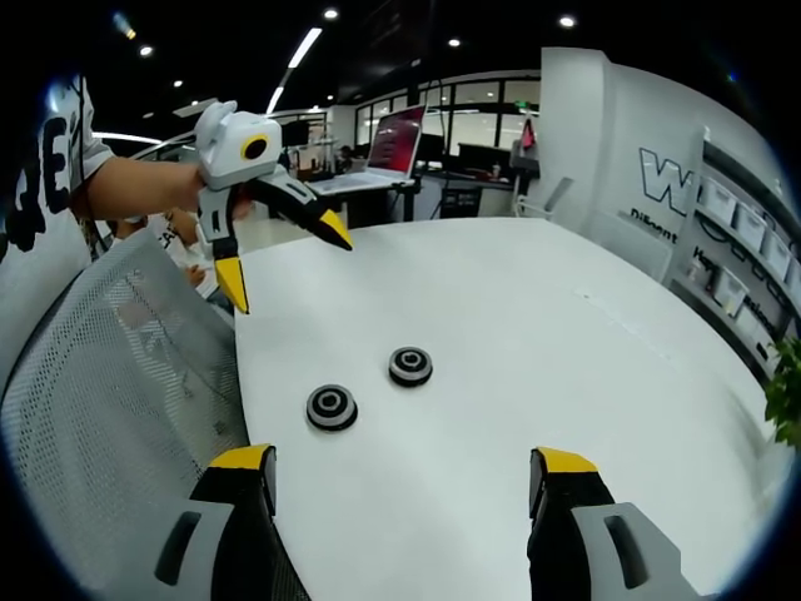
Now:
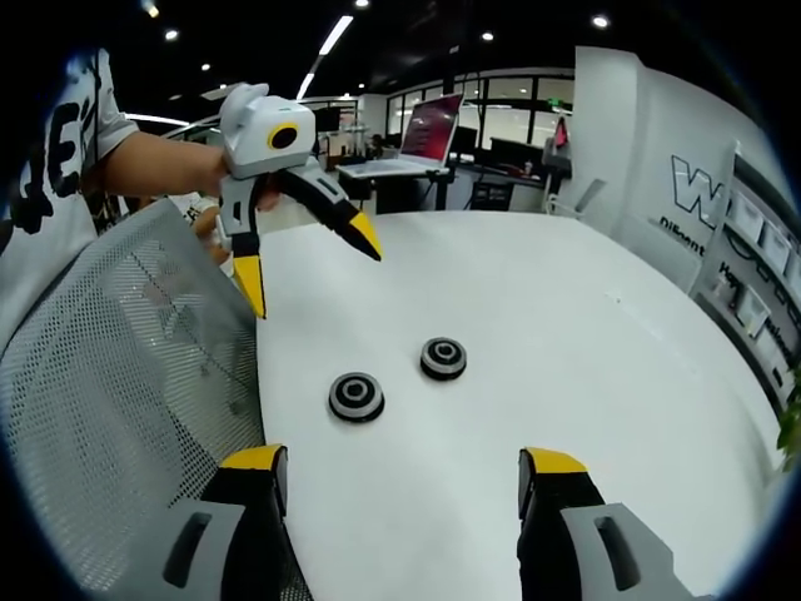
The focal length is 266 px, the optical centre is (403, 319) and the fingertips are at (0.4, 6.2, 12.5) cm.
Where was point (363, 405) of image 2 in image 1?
[338, 414]
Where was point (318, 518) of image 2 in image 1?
[305, 525]
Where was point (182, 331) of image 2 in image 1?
[168, 354]
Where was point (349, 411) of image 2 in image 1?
[326, 420]
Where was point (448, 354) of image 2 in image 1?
[414, 362]
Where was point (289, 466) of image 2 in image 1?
[277, 467]
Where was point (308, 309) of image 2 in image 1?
[282, 323]
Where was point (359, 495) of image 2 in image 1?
[341, 496]
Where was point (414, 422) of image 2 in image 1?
[388, 428]
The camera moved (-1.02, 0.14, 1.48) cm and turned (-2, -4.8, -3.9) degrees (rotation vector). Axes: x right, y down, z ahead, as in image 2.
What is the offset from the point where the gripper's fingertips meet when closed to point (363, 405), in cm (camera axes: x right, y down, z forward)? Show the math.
In image 1: (338, 414)
Lens distortion: small
Corrected for the turn = (338, 414) rotated by (2, 4.8, 3.9) degrees = (356, 398)
Parallax in x = 356 - 363 = -7 px, too small to triangulate
Depth ≈ 19.4 cm
Right of the camera ≈ -3.0 cm
Down from the camera ≈ 6.6 cm
From the fingertips = (right, down, depth) - fingertips = (-3.0, 6.6, 19.4) - (0.4, 6.2, 12.5) = (-3.4, 0.4, 6.9) cm
If I closed now, would that point be between the fingertips? no
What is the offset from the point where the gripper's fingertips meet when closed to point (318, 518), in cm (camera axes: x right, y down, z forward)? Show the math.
In image 1: (305, 525)
Lens distortion: too large to triangulate
Depth ≈ 13.6 cm
Right of the camera ≈ -5.8 cm
Down from the camera ≈ 13.6 cm
From the fingertips = (right, down, depth) - fingertips = (-5.8, 13.6, 13.6) - (0.4, 6.2, 12.5) = (-6.2, 7.4, 1.1) cm
If I closed now, would that point be between the fingertips? no
